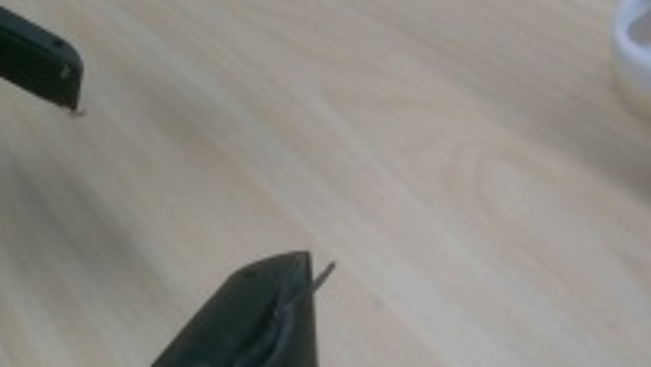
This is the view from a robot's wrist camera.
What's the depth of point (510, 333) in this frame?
It's 216 millimetres away.
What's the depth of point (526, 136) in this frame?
It's 272 millimetres away.
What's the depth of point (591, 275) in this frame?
It's 221 millimetres away.
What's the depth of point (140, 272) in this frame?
It's 282 millimetres away.
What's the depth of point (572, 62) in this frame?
It's 294 millimetres away.
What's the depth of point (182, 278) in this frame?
It's 273 millimetres away.
